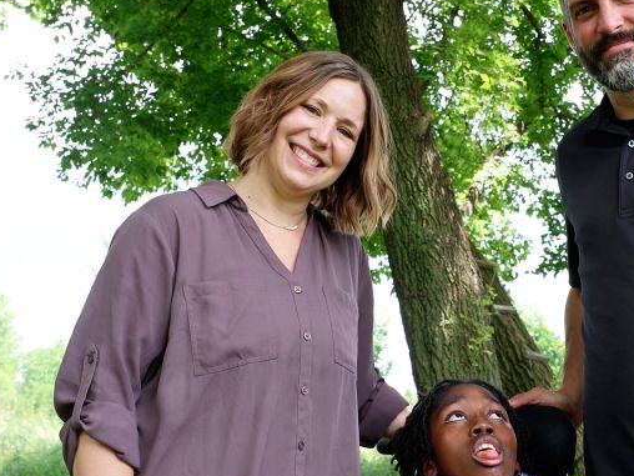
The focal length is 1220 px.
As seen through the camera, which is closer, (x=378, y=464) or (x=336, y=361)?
(x=336, y=361)

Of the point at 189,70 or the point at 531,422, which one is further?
the point at 189,70

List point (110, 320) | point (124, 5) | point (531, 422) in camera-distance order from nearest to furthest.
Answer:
1. point (110, 320)
2. point (531, 422)
3. point (124, 5)

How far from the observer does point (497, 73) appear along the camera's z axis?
37.6 feet

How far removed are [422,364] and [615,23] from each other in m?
4.76

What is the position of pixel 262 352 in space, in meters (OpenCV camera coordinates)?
(-0.11, 0.23, 2.49)

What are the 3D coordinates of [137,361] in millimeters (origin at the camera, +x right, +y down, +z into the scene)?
(-349, 244, 2459)

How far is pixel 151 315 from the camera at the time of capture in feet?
8.12

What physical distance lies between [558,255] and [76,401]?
9191 mm

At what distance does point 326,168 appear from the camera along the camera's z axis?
267cm

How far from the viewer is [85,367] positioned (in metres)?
2.43

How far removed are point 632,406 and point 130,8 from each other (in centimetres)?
742

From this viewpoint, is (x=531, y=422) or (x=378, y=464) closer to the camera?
(x=531, y=422)

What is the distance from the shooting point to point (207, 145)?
10.9 meters

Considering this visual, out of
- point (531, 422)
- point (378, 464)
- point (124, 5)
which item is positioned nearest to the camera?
point (531, 422)

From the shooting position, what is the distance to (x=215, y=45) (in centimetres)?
980

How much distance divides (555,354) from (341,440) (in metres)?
38.7

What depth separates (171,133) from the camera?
10571 mm

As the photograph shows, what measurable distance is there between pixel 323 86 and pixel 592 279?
72cm

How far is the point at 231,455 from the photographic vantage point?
2449mm

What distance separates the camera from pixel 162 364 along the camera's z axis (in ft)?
8.18

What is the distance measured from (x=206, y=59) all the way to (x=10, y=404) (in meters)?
65.7

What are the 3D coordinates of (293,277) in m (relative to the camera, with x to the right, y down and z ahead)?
(-0.05, 0.09, 2.62)
